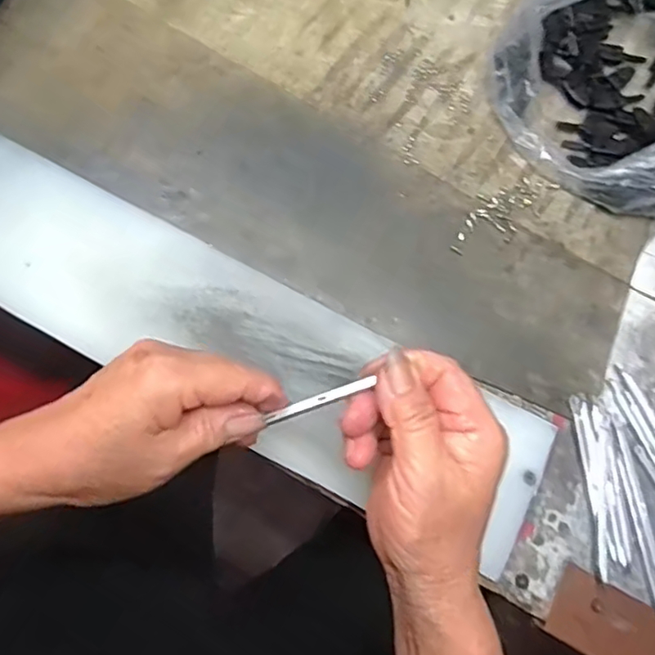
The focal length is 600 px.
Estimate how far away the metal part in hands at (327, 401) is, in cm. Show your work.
Edges: (264, 421), (376, 380)
Actual size ≈ 5.7 cm
Size in pixels = √((376 − 264)² + (421 − 380)²) = 119 px
Distance from the camera = focal length × actual size ÷ size in pixels = 600 × 5.7 ÷ 119 = 28.7 cm
